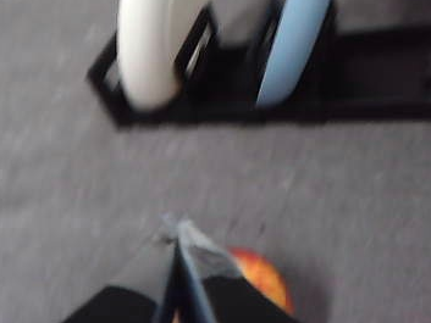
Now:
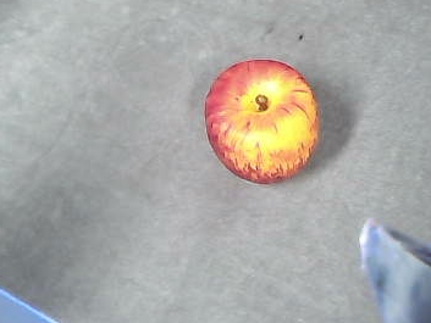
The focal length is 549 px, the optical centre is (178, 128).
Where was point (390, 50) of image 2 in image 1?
[346, 229]
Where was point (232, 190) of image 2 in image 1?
out of view
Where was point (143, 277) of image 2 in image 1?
out of view
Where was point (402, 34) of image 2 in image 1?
[354, 214]
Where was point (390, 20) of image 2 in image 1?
[340, 202]
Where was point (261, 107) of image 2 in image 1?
hidden
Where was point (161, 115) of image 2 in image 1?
hidden
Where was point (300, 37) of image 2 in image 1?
[262, 228]
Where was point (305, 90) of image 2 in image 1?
[271, 272]
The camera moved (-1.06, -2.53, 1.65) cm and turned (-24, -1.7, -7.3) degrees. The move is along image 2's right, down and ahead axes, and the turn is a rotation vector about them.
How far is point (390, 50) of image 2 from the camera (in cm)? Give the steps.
In image 1: (346, 229)
Lens distortion: small
Corrected for the turn = (346, 229) rotated by (24, 1.7, 7.3) degrees = (365, 18)
Shift in y = 18 - 50 = -32 px
Pixels from centre = 18 - 128 = -110 px
Depth = (focal length · move down - pixels from centre · move ahead) / shift = (549 · (-2.53) - (-110) · 1.65) / (-32) = (-1388.97 - (-181.5)) / (-32) = -1207.47 / (-32) = 37.7 cm
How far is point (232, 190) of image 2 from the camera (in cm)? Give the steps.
In image 1: out of view, so can't triangulate
Depth by eye ≈ 36.9 cm
